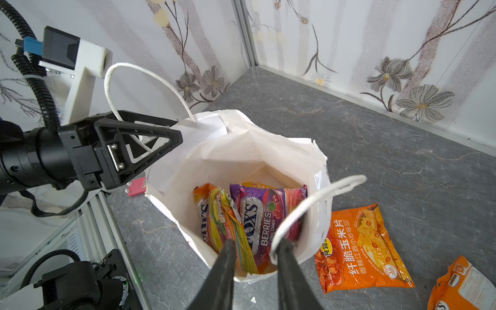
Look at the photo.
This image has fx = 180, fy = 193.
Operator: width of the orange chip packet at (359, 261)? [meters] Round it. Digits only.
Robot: 0.14
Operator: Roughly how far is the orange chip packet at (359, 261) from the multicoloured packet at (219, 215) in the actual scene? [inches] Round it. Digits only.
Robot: 11
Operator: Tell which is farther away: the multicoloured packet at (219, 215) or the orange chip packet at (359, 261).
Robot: orange chip packet
